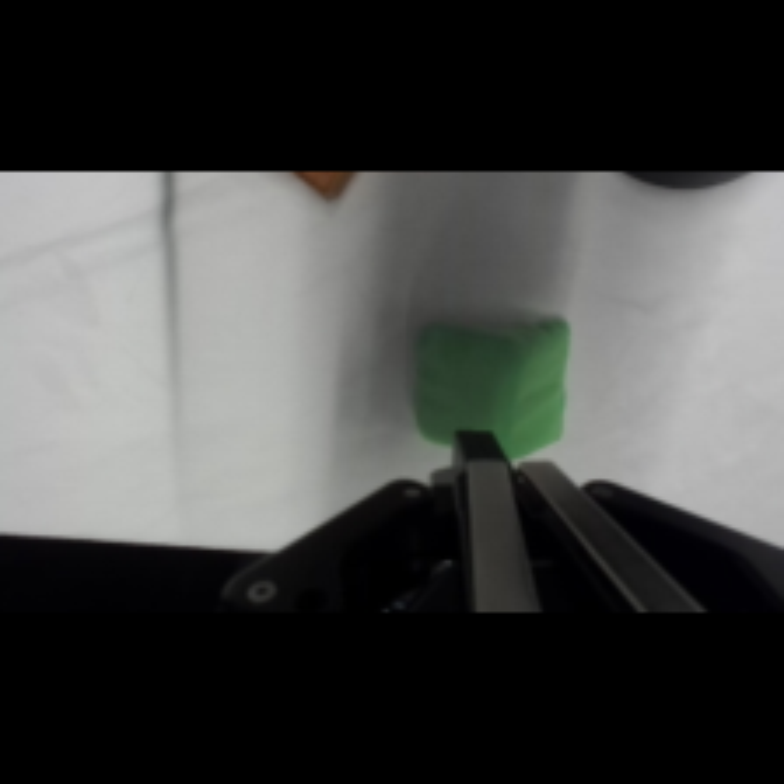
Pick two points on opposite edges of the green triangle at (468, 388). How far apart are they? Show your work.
Physical size: about 9.5 cm
Edges: (414, 388), (565, 388)
Size in the image = 565 - 414 = 151 px
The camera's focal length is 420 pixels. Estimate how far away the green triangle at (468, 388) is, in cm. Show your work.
Depth = focal length * physical size / size in the image = 420 * 9.5 / 151 = 26.4 cm
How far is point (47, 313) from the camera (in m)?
0.261
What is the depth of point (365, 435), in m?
0.298
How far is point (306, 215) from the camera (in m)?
0.252
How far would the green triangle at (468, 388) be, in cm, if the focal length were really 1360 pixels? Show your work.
Depth = focal length * physical size / size in the image = 1360 * 9.5 / 151 = 85.6 cm
